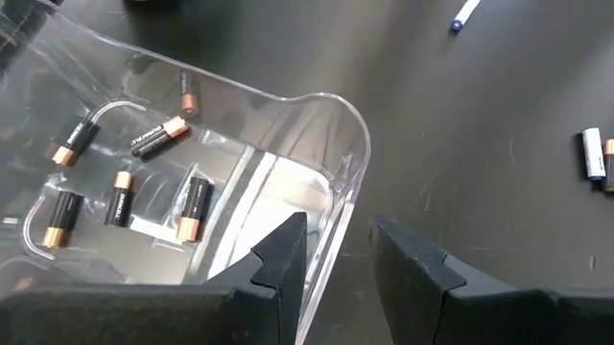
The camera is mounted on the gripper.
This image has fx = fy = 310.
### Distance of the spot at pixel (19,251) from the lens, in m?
Depth: 0.242 m.

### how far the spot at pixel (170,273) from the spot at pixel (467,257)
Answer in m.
That's roughly 0.226 m.

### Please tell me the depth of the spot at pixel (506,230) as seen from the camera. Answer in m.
It's about 0.236 m away.

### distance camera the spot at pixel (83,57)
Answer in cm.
Estimated at 29.6 cm.

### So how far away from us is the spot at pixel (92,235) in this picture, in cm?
It's about 24.5 cm away.

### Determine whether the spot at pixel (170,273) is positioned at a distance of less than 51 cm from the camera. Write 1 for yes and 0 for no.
1

